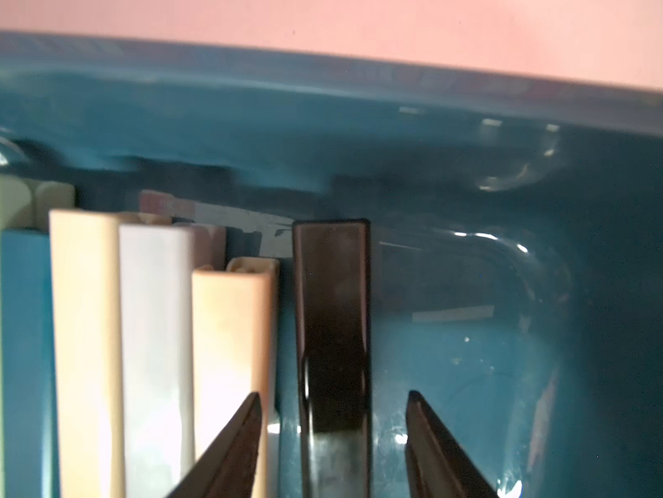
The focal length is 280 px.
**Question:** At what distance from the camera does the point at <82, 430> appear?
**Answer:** 112 mm.

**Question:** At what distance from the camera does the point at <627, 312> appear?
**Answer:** 89 mm.

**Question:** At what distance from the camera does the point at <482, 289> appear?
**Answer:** 121 mm.

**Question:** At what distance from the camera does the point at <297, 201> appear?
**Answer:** 127 mm.

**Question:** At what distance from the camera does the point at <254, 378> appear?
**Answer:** 102 mm.

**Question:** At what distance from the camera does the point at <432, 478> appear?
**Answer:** 70 mm.

